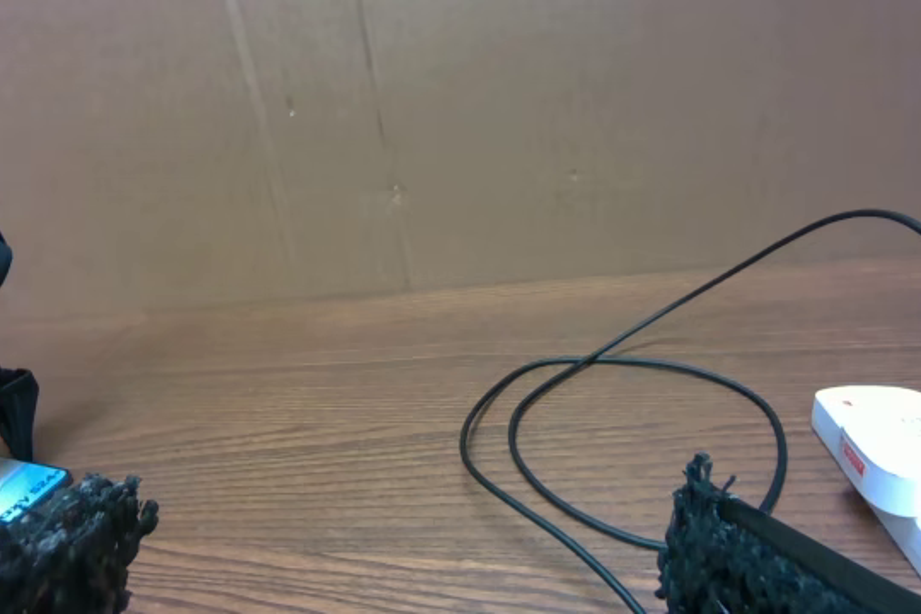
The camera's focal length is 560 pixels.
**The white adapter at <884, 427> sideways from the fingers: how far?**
About 239 mm to the right.

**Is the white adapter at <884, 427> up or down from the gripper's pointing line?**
Move the gripper down.

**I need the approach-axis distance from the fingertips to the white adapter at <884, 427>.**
156 mm.

